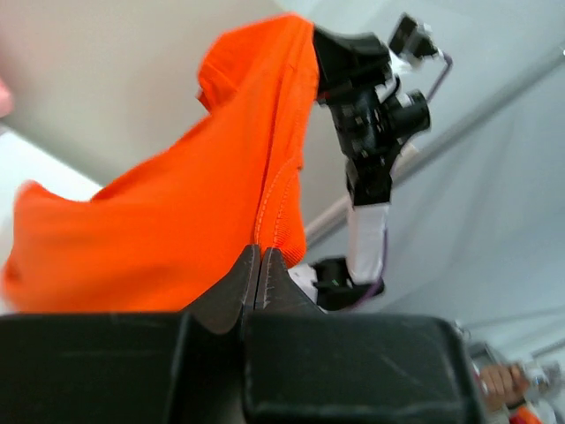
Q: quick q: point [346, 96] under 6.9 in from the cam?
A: no
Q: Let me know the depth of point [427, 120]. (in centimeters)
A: roughly 46.3 cm
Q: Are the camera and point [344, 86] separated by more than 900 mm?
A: no
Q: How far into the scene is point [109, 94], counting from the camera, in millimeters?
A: roughly 724 mm
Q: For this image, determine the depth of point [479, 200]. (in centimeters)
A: roughly 102.6 cm
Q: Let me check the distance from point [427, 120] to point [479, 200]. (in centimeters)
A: roughly 69.9 cm
